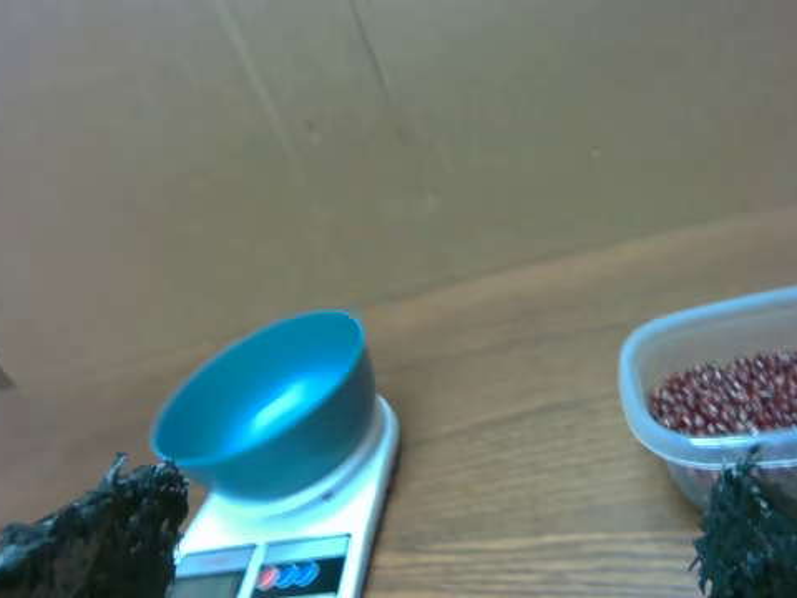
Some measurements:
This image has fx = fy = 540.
State the gripper-frame displacement from the fingertips to the white scale seen at [286, 547].
1) left by 11.1 centimeters; down by 23.1 centimeters; forward by 18.4 centimeters
2) right by 11.1 centimeters; up by 23.1 centimeters; forward by 18.4 centimeters
3) left by 11.1 centimeters; up by 23.1 centimeters; forward by 18.4 centimeters
4) right by 11.1 centimeters; down by 23.1 centimeters; forward by 18.4 centimeters
1)
On which side, left or right, of the fingers is the blue bowl seen at [273, 434]?
1) left
2) right
1)
Would the blue bowl seen at [273, 434] remain out ahead of the end effector after it moves 10 centimeters forward?
1) Yes
2) No
1)
